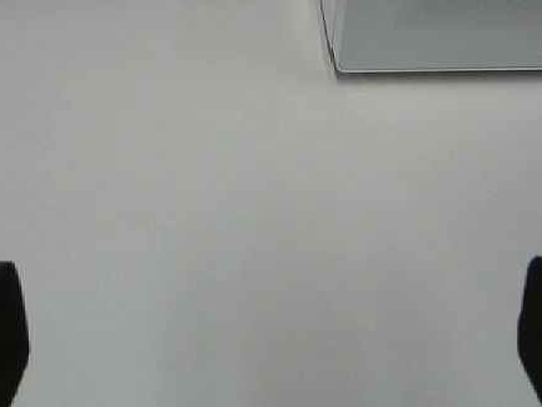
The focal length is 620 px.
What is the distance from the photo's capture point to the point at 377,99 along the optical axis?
49.2 cm

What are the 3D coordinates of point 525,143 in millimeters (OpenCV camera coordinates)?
(191, -45, 463)

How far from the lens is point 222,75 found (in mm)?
512

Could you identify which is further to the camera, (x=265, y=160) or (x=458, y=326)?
(x=265, y=160)

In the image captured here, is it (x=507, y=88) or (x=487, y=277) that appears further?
(x=507, y=88)

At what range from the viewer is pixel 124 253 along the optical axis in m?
0.407

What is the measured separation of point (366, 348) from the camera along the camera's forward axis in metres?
0.367

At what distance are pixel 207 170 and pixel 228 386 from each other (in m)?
0.158

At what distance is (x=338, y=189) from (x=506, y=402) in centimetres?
16.7

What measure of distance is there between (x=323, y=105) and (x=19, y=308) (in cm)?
39.5

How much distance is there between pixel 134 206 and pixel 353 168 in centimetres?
15.9

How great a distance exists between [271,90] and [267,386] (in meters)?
0.242

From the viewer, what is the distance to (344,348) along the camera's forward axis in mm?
367

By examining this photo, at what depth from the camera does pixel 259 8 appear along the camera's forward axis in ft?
1.861

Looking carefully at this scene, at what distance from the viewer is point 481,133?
469mm

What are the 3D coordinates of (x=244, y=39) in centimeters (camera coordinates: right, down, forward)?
(-2.4, -14.6, 54.0)

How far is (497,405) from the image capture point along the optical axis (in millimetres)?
348

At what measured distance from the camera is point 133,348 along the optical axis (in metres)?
0.367

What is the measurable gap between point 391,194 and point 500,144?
0.325 feet

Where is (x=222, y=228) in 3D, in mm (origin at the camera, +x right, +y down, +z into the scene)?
(-33, 17, 418)
